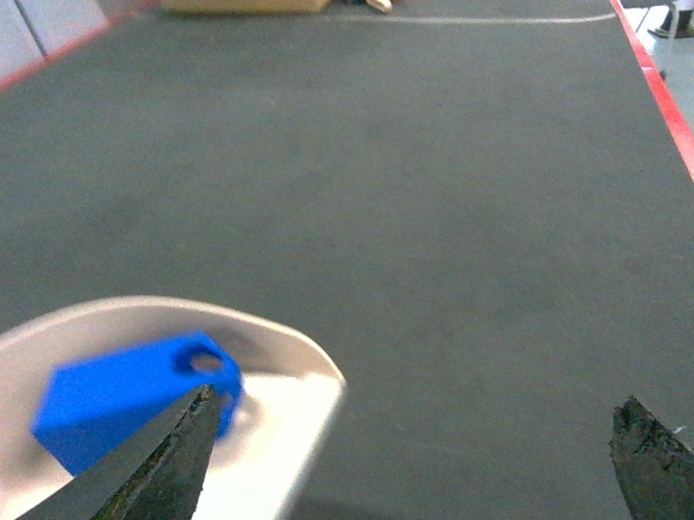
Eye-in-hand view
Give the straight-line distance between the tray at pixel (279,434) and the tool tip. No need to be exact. 0.17 m from the fingertips.
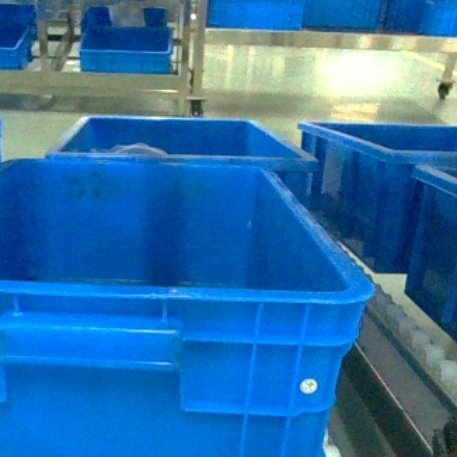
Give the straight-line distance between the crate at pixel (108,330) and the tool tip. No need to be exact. 0.21 m from the fingertips.
